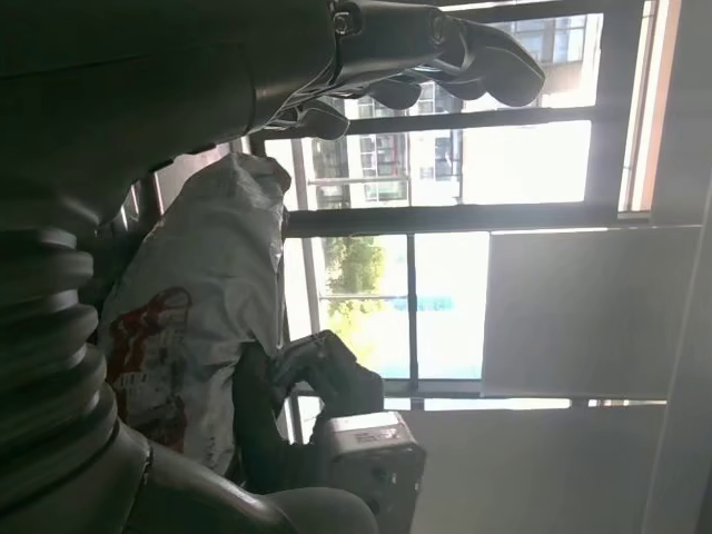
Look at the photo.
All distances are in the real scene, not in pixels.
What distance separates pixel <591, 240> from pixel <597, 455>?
roughly 4.6 ft
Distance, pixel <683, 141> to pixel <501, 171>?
Approximately 3.0 ft.
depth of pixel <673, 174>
I'd estimate 8.5 ft.
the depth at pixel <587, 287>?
Maybe 9.3 ft.
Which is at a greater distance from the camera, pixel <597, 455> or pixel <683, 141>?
Farther: pixel <597, 455>
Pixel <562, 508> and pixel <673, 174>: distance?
The distance is about 7.2 ft.
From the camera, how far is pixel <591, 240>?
It's about 9.0 ft away.
